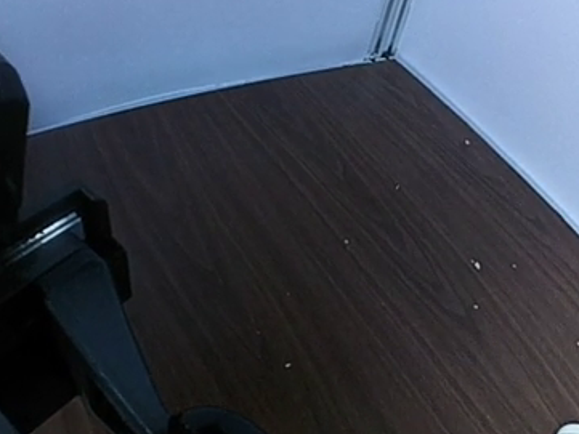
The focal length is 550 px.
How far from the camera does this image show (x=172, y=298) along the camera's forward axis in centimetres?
45.8

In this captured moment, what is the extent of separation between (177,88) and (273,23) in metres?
0.161

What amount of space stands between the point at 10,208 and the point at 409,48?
0.808m

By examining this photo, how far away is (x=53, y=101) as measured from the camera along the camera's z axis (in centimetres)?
62.6

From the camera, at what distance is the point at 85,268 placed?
13.8 cm

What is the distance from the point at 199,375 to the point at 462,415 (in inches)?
8.77

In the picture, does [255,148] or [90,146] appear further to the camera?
[255,148]

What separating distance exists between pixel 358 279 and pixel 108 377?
40.0cm

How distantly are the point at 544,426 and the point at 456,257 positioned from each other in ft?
0.657

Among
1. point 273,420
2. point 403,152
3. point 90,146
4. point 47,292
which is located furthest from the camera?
point 403,152

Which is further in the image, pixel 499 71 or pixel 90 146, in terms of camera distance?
pixel 499 71

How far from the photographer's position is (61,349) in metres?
0.142

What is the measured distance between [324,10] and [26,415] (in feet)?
2.349

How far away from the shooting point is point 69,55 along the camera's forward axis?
59.5cm

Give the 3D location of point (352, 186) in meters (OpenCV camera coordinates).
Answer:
(0.069, -0.034, 0.597)

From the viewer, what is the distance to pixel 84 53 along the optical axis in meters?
0.604

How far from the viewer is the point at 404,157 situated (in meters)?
0.648

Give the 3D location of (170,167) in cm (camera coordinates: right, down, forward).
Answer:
(-12.6, -5.3, 56.8)

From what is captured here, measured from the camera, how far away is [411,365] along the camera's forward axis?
0.452 meters

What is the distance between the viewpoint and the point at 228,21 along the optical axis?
687 mm

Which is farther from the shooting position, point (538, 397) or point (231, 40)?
point (231, 40)

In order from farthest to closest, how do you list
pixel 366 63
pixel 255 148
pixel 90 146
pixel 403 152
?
pixel 366 63 > pixel 403 152 > pixel 255 148 > pixel 90 146

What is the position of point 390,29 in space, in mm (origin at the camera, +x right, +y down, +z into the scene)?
(160, -302, 830)
